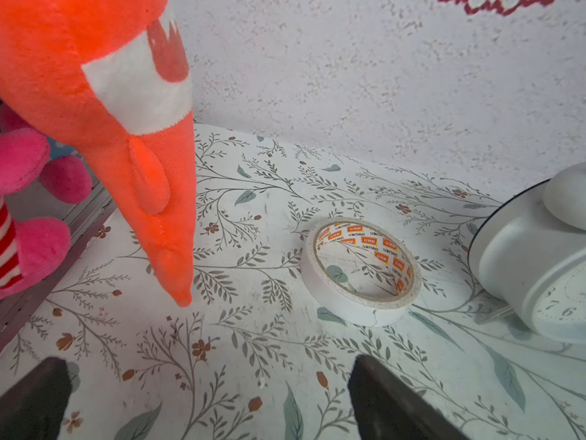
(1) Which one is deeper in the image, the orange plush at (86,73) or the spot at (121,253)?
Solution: spot at (121,253)
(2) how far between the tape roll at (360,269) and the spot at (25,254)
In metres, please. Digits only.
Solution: 0.256
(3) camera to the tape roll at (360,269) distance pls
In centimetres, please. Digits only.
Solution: 29.5
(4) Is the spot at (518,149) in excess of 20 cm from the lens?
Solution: yes
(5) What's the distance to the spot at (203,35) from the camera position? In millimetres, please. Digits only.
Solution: 396
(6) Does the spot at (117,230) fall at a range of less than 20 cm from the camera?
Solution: no
